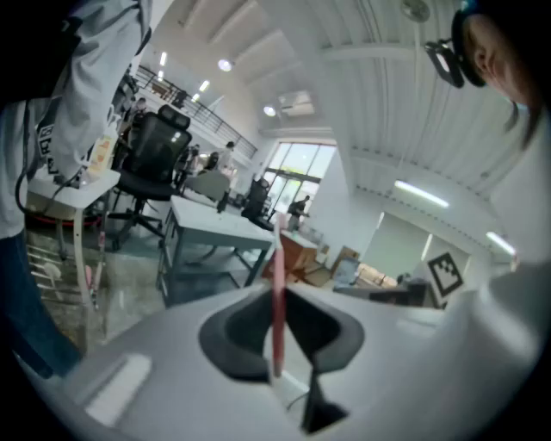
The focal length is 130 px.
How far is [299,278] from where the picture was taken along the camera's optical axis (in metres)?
2.158

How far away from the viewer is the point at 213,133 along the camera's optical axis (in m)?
5.045

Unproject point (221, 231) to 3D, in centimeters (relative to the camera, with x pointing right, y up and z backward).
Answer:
(-29.1, -5.1, -65.0)

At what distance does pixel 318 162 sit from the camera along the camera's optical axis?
17.508 feet

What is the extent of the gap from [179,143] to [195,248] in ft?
3.353

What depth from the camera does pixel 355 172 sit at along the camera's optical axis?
3114mm

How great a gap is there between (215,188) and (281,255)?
1300 mm

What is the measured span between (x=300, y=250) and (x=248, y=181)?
6080 millimetres

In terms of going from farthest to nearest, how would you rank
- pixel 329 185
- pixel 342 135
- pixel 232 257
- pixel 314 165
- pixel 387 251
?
pixel 314 165, pixel 329 185, pixel 387 251, pixel 342 135, pixel 232 257

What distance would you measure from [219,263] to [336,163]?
5.177 meters

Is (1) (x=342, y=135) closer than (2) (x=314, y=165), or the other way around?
(1) (x=342, y=135)

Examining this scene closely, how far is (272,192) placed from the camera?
6.215 meters

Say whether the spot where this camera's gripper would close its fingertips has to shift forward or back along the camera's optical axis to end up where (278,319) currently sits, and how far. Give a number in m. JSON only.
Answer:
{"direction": "back", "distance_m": 0.021}

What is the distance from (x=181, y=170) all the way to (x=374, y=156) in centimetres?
305.3

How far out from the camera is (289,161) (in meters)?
6.140

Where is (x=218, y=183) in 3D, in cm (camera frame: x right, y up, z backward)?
(-58.4, 37.3, -119.7)

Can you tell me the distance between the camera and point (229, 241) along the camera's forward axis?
715mm

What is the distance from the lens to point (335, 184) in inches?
172.86

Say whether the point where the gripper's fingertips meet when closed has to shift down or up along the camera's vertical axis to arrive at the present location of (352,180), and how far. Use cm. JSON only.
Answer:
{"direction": "up", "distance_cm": 121.9}

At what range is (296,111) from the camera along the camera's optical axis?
4866 millimetres

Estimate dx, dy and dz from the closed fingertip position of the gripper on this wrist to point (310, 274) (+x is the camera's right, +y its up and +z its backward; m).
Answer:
(0.718, -1.109, -2.588)

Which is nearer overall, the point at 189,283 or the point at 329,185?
the point at 189,283

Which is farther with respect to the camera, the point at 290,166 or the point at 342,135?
the point at 290,166

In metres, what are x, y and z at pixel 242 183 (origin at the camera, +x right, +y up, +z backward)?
(-1.925, 2.127, -6.882)

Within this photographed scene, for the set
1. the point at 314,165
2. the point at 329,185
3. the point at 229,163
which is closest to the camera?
the point at 229,163

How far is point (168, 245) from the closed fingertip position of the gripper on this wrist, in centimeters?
102.0

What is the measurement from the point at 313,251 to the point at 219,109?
23.431ft
